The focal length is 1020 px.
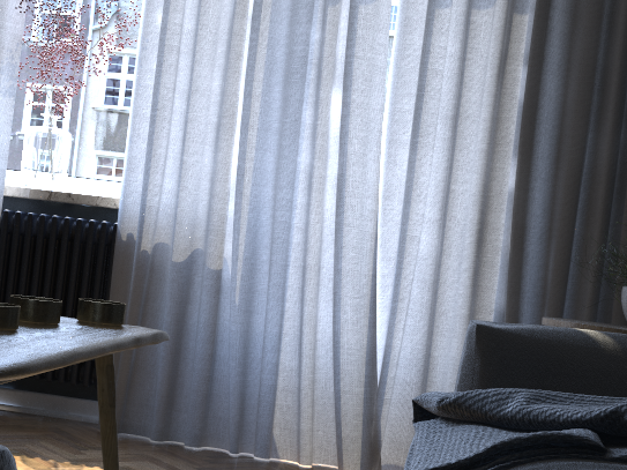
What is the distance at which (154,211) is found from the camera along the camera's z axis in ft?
11.6

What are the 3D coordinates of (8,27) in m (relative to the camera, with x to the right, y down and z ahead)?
(-1.09, -0.74, 3.62)

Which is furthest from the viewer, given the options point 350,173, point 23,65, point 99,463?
point 23,65

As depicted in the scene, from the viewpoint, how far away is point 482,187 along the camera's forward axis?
3.50 m

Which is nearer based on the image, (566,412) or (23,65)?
(566,412)

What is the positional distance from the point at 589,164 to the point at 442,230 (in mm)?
523

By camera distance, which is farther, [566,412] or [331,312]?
[331,312]

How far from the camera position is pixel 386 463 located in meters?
3.49

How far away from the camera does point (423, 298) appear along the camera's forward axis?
11.5 ft

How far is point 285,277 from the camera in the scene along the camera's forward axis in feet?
11.4

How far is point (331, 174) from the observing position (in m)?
3.53

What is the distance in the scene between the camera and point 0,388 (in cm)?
376

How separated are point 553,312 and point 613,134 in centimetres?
61

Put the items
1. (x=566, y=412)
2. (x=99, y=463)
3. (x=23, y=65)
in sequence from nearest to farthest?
(x=566, y=412)
(x=99, y=463)
(x=23, y=65)

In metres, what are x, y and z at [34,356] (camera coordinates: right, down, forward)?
(-0.28, 0.12, 1.00)

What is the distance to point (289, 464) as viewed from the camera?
11.2 feet

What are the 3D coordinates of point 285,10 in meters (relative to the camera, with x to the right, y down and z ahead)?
(-0.10, -0.77, 3.58)

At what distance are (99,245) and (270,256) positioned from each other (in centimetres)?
63

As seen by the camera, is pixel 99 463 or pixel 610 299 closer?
pixel 99 463

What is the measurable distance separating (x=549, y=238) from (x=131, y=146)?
146 cm

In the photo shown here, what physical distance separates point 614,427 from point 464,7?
212cm

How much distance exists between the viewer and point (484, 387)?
231 cm

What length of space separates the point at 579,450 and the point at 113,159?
2.71 meters
